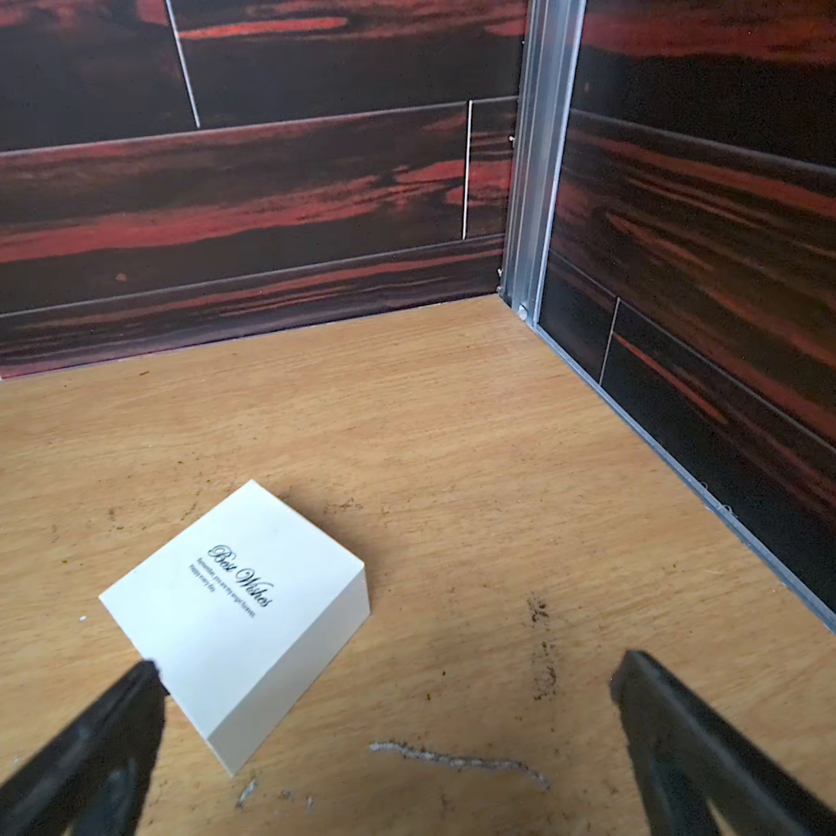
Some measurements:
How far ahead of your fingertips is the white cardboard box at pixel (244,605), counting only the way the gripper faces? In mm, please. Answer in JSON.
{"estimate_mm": 75}

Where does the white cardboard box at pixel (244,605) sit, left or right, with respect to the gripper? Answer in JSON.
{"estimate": "left"}

